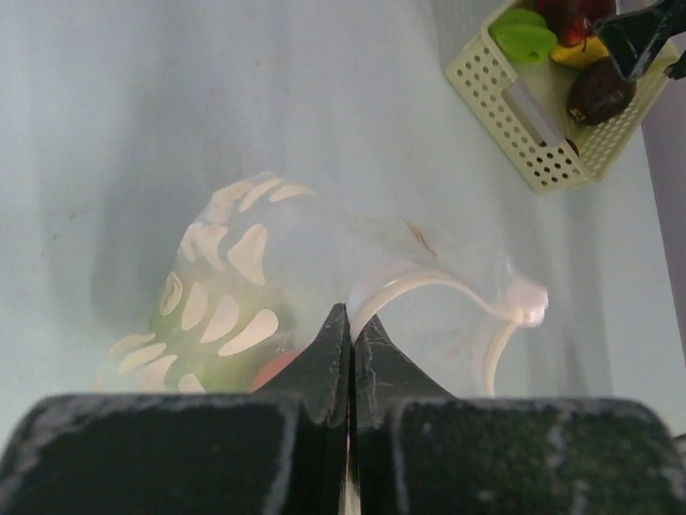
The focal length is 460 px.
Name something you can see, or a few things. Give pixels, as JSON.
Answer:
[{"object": "whitish zipper", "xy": [404, 284]}]

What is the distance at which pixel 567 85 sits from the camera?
61.2cm

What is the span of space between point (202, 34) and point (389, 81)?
7.63 inches

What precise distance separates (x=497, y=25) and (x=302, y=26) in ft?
0.746

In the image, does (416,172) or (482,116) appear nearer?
(416,172)

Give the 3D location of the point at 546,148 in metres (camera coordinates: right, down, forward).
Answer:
(0.223, -0.119, 0.496)

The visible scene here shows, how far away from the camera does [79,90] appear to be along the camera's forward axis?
1.223 ft

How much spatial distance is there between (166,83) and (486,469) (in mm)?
436

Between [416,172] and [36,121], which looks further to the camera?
[416,172]

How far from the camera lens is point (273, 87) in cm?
44.1

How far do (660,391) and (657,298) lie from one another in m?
0.125

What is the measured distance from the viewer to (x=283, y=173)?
1.417ft

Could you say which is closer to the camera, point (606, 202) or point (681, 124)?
point (606, 202)

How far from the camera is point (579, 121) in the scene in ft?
1.933

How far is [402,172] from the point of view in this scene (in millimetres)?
485

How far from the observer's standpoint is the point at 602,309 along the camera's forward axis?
57.7cm

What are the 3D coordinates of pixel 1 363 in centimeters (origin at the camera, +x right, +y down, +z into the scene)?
(-23.8, 7.4, 32.7)

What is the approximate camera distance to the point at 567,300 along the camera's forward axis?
21.82 inches
